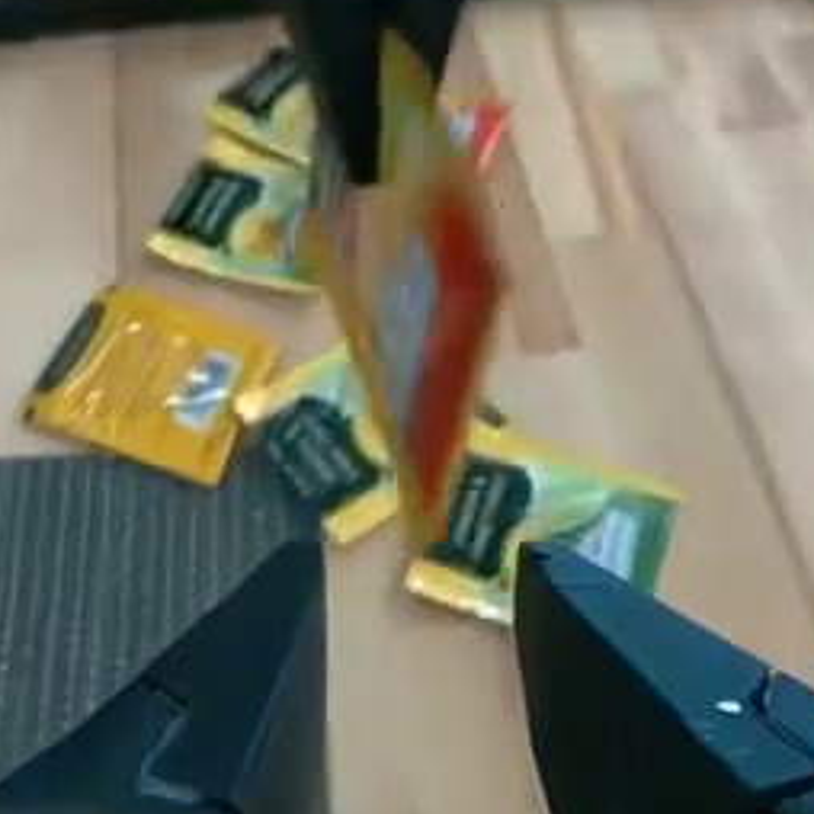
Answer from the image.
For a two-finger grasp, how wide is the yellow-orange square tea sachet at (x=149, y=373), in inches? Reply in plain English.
The yellow-orange square tea sachet at (x=149, y=373): about 2.7 in.
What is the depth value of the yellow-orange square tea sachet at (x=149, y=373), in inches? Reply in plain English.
About 14.6 in from the camera.
